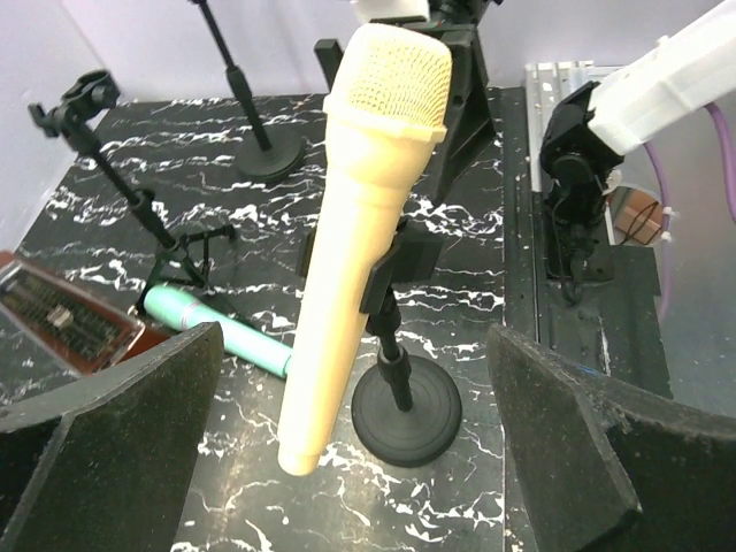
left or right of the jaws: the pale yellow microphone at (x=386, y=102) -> Right
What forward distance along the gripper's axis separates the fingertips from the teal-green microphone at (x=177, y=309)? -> 22.2cm
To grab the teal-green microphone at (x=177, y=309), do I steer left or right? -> Left
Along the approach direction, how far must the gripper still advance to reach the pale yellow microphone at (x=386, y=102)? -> 7.2cm
